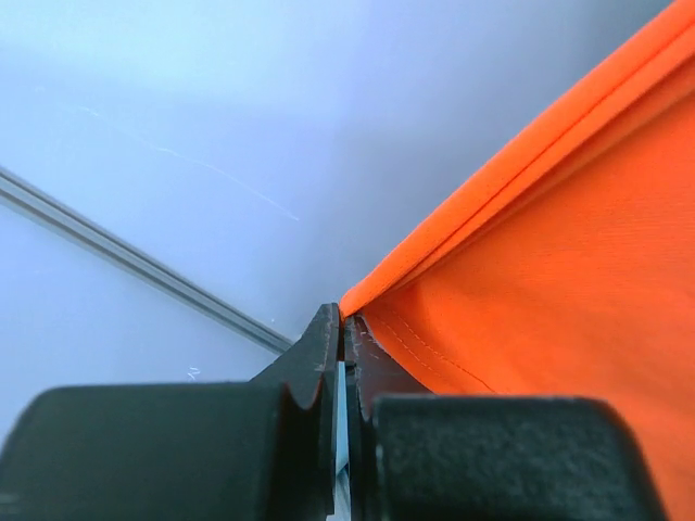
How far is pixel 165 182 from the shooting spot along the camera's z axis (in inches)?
25.28

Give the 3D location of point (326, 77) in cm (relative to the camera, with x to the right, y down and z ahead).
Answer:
(-3.4, -27.9, 62.8)

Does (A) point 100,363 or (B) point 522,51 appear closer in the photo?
(A) point 100,363

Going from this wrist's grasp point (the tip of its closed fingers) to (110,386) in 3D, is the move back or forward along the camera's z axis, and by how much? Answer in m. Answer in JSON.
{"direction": "back", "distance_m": 0.114}

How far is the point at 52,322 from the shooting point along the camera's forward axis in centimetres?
49.7

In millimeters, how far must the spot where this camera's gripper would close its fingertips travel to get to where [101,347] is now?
501

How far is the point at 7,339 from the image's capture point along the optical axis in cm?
43.8

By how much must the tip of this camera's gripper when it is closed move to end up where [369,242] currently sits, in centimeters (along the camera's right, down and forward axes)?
(4.3, -6.3, 70.5)

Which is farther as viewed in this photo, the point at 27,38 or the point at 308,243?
the point at 308,243

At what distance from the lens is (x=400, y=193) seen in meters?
0.806

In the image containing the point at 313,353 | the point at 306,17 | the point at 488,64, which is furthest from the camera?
the point at 488,64

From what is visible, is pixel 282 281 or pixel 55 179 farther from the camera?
pixel 282 281

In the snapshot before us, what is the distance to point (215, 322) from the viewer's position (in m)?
0.790

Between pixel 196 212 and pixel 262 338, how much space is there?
0.313 m

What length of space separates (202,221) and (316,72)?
0.987ft

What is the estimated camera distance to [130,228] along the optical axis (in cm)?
66.7

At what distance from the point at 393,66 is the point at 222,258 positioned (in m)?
0.433

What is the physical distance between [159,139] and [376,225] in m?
0.411

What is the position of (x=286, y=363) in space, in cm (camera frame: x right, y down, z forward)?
(-1.4, 2.2, 9.3)

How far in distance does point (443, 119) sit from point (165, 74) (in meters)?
0.449

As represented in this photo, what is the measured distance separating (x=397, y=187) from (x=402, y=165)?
0.142 feet

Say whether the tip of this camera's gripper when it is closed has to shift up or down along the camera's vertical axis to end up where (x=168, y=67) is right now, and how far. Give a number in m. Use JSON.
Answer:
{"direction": "up", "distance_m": 0.278}

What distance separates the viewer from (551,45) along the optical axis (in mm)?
724

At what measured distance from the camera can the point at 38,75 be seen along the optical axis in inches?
20.07

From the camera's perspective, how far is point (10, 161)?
552mm

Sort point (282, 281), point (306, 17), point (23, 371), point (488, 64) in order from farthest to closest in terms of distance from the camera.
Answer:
point (282, 281)
point (488, 64)
point (306, 17)
point (23, 371)

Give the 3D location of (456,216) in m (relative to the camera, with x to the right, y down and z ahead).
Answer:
(0.033, -0.015, 0.128)
